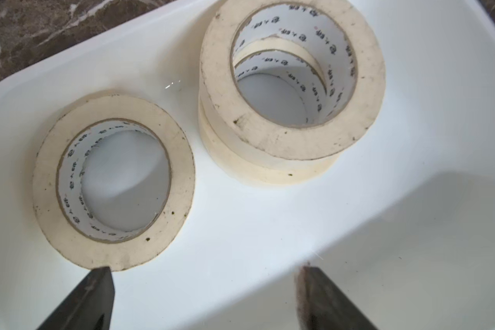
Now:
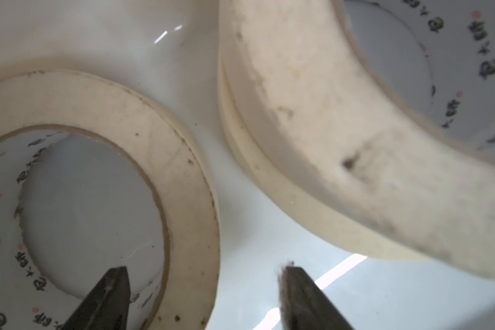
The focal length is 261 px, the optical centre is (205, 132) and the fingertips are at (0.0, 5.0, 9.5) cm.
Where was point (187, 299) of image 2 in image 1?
[178, 203]
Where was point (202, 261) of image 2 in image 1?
[186, 185]
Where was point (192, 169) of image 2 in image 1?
[184, 141]
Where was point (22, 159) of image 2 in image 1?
[92, 141]
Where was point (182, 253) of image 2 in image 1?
[177, 181]
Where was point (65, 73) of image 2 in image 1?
[128, 96]
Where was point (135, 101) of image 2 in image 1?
[159, 110]
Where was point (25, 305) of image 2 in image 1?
[86, 219]
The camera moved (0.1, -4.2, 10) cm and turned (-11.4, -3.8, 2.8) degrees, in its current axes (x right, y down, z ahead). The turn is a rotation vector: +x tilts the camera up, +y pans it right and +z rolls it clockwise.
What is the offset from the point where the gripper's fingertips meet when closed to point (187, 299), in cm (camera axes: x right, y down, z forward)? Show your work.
Same point in image 1: (178, 203)
Lens distortion: small
Corrected for the turn = (178, 203) rotated by (11.4, 3.8, -2.8) degrees = (198, 150)
Parallax in y = 150 - 299 = -149 px
Pixels from centre = 150 - 132 = 18 px
Depth = (focal length · move down - pixels from centre · move ahead) / parallax = (261 · (-4.2) - 18 · 10) / (-149) = (-1096.2 - 180) / (-149) = -1276.2 / (-149) = 8.6 cm
Right of the camera ≈ -0.6 cm
Down from the camera ≈ 5.1 cm
From the fingertips = (right, down, depth) - fingertips = (-0.6, 5.1, 8.6) - (0.0, 5.0, 9.5) = (-0.6, 0.1, -0.9) cm
If I closed now, would that point be between the fingertips? yes
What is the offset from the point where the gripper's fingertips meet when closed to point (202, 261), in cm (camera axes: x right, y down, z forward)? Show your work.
Same point in image 1: (186, 185)
Lens distortion: small
Corrected for the turn = (186, 185) rotated by (11.4, 3.8, -2.8) degrees = (205, 133)
Parallax in y = 133 - 261 = -128 px
Pixels from centre = 133 - 132 = 1 px
Depth = (focal length · move down - pixels from centre · move ahead) / parallax = (261 · (-4.2) - 1 · 10) / (-128) = (-1096.2 - 10) / (-128) = -1106.2 / (-128) = 8.6 cm
Right of the camera ≈ -0.1 cm
Down from the camera ≈ 4.0 cm
From the fingertips = (right, down, depth) - fingertips = (-0.1, 4.0, 8.6) - (0.0, 5.0, 9.5) = (-0.1, -1.0, -0.9) cm
If I closed now, would that point be between the fingertips? maybe
